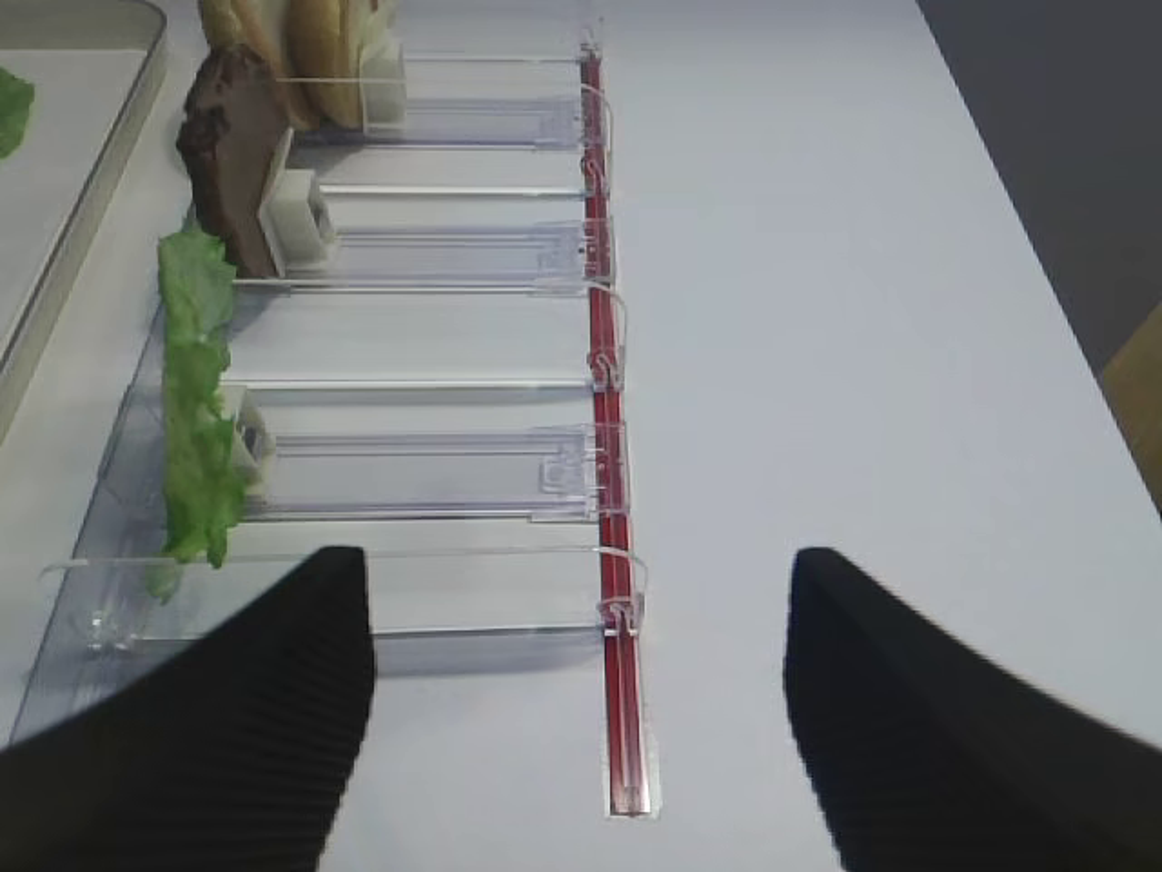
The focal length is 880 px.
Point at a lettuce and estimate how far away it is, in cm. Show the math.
Position in the image: (204, 482)
Edges: (199, 227), (205, 554)
Apparent size = √((205 − 199)² + (554 − 227)²) = 327 px
Real size ≈ 9.6 cm
Depth = focal length × real size ÷ apparent size = 880 × 9.6 ÷ 327 = 25.8 cm
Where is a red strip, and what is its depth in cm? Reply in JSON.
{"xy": [623, 691], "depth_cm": 28.7}
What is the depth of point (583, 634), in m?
0.298
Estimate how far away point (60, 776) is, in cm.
6.5
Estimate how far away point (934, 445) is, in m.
0.349
